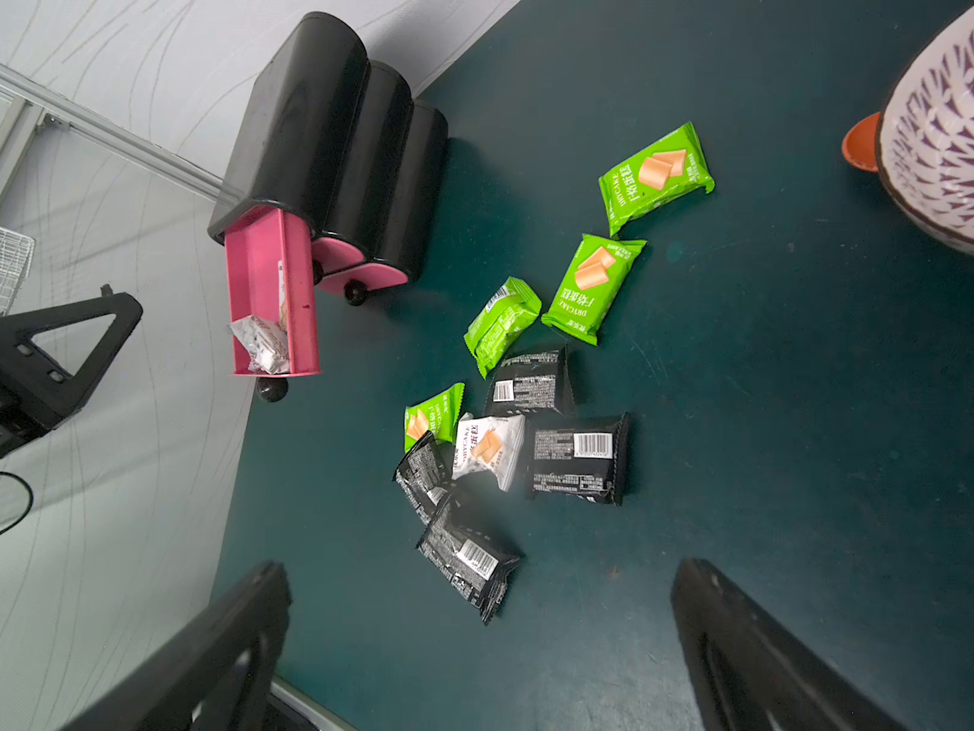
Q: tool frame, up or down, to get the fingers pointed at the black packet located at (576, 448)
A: down
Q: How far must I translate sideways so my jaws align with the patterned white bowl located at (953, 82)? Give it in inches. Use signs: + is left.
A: -8.0
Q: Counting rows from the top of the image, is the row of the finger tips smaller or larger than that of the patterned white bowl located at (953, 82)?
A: larger
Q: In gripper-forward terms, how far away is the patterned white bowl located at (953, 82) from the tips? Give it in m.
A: 0.143
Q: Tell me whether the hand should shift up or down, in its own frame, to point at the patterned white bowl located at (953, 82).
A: up
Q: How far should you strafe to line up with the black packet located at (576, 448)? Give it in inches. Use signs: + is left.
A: -2.8
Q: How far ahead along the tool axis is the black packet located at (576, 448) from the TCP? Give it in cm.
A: 16.4
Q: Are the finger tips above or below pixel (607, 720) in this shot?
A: above
